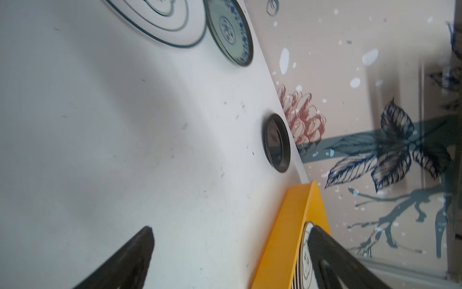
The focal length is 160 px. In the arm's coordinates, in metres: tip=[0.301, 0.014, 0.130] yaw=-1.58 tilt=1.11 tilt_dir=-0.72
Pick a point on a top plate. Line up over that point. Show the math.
Top plate: pixel (170, 20)
Going straight down, the gripper lands at: (138, 215)
Error right in the picture ≈ 0.007 m
Error up in the picture ≈ 0.240 m
Picture right, in the arm's axes = (cos(yaw), sin(yaw)) = (cos(-1.58), sin(-1.58)) = (-0.009, -1.000)
Picture up, in the arm's axes = (-sin(yaw), cos(yaw)) = (1.000, -0.009)
Move = error right × picture right + error up × picture up = 0.007 × (-0.009, -1.000) + 0.240 × (1.000, -0.009) = (0.240, -0.009) m
Target = tip + move = (0.301, 0.014) + (0.240, -0.009) = (0.541, 0.005) m
Distance to move = √(0.240² + (-0.009)²) = 0.240 m
Lined up to begin with (within 0.02 m)? 0.240 ≥ 0.02, so no
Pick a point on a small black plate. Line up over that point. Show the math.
Small black plate: pixel (276, 142)
Going straight down, the gripper lands at: (138, 215)
Error right in the picture ≈ 0.342 m
Error up in the picture ≈ 0.139 m
Picture right, in the arm's axes = (cos(yaw), sin(yaw)) = (cos(-1.58), sin(-1.58)) = (-0.009, -1.000)
Picture up, in the arm's axes = (-sin(yaw), cos(yaw)) = (1.000, -0.009)
Move = error right × picture right + error up × picture up = 0.342 × (-0.009, -1.000) + 0.139 × (1.000, -0.009) = (0.136, -0.343) m
Target = tip + move = (0.301, 0.014) + (0.136, -0.343) = (0.437, -0.329) m
Distance to move = √(0.136² + (-0.343)²) = 0.369 m
Lined up to begin with (within 0.02 m)? 0.369 ≥ 0.02, so no
